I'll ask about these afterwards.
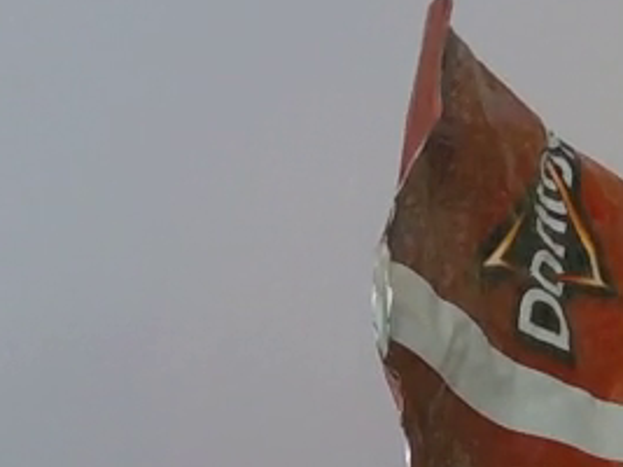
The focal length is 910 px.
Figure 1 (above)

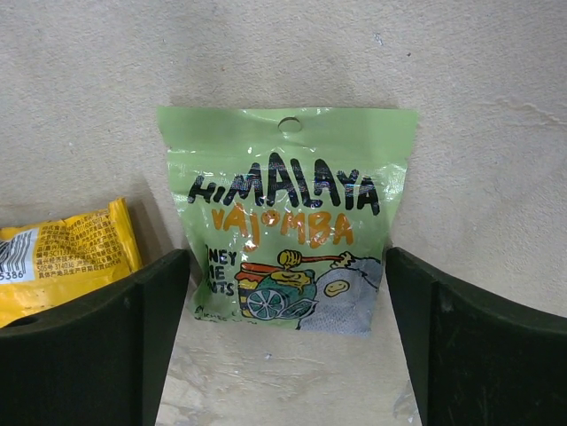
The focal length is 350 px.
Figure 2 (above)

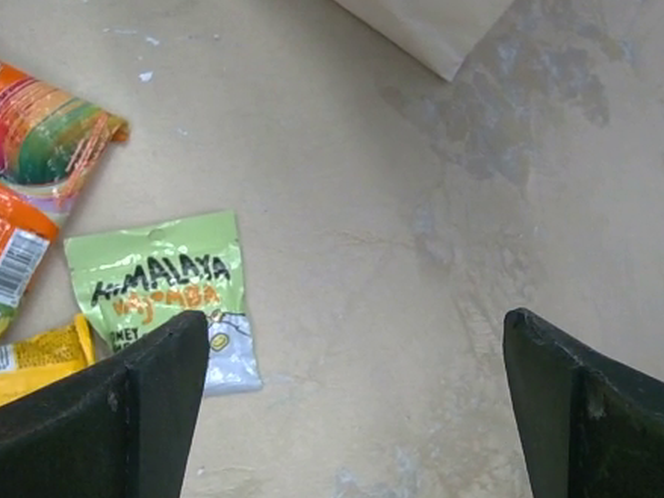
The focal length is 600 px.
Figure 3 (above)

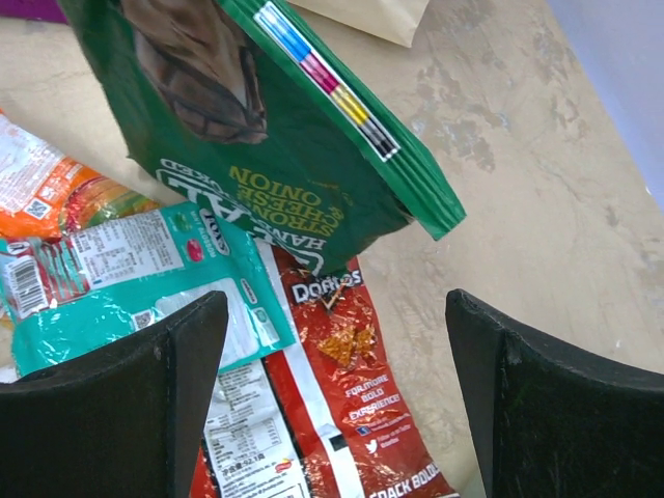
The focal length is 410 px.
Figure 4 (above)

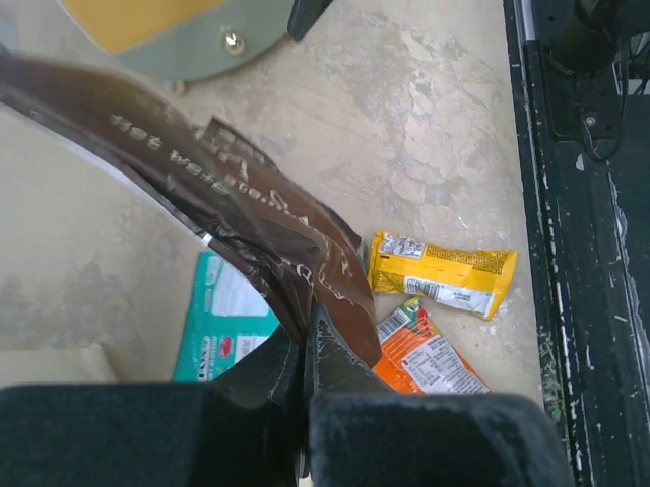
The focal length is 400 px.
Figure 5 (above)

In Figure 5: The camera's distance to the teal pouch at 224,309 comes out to 14.1 inches.
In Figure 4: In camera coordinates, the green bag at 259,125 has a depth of 7.3 inches.
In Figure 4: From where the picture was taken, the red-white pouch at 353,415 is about 11.5 inches away.
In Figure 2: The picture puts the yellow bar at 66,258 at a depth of 5.0 inches.
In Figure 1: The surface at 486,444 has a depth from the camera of 5.5 inches.
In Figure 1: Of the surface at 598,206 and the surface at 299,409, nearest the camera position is the surface at 598,206.
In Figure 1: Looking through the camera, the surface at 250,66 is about 19.1 inches away.
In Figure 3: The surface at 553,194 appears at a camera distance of 15.9 inches.
